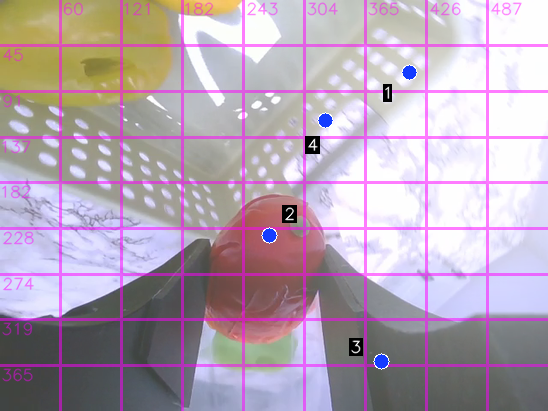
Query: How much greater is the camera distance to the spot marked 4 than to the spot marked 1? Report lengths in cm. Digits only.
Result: 3.6
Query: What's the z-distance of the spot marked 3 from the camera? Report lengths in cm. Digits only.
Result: 5.6
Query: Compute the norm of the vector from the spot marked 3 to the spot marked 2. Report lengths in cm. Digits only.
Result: 7.2
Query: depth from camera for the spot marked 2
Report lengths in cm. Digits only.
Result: 12.3
